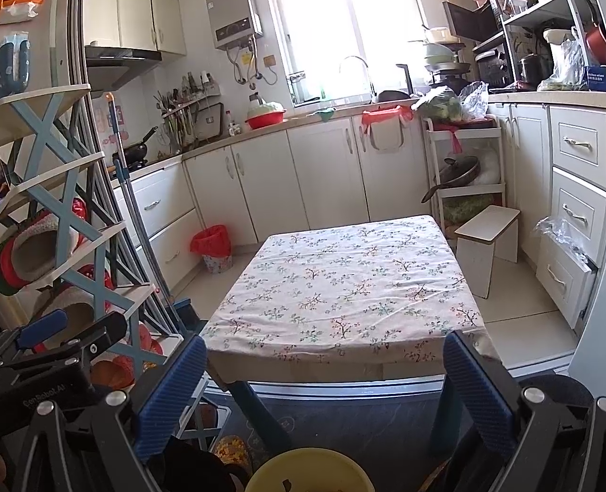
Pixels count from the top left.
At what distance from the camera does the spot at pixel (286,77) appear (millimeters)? 1910 mm.
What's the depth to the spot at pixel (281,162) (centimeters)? 166.1 cm.
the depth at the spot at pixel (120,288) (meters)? 0.650 m.
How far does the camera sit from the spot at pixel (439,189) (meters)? 1.256 m.
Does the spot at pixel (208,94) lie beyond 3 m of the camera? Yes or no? No.
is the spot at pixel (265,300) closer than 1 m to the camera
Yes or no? Yes.
